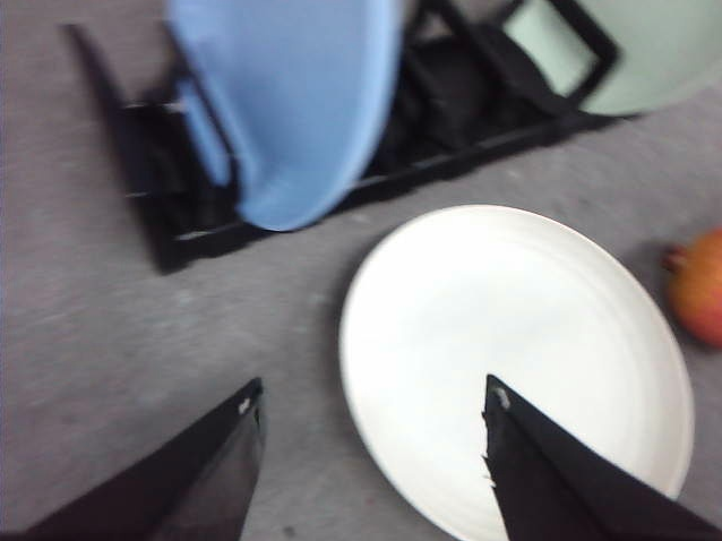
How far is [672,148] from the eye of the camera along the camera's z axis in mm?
424

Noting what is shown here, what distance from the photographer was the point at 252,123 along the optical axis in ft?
1.061

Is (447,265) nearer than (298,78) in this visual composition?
No

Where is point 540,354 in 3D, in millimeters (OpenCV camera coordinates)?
(113, 53, 321)

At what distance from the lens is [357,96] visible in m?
0.223

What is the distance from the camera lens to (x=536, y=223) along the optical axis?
342 millimetres

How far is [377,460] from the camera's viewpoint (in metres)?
0.262

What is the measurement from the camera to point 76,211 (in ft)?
1.052

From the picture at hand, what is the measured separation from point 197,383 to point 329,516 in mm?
100

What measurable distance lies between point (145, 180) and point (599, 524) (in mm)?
239

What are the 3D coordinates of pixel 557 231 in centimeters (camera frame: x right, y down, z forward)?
(13.1, -2.6, 34.1)

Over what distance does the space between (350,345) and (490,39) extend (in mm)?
279

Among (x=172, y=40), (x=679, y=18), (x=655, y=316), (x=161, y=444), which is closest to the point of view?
(x=161, y=444)

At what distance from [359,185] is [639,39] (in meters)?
0.238

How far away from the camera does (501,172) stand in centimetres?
38.7

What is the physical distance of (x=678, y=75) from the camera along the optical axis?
0.350 meters

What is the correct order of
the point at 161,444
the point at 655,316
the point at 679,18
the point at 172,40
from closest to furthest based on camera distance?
the point at 161,444 → the point at 172,40 → the point at 655,316 → the point at 679,18

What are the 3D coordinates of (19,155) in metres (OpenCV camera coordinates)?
(-0.215, -0.073, 0.332)

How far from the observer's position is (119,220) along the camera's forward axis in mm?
322

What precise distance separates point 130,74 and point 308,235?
0.588 ft

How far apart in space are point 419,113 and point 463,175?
0.241ft

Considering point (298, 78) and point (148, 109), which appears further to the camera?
point (148, 109)

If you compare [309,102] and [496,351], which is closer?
[309,102]
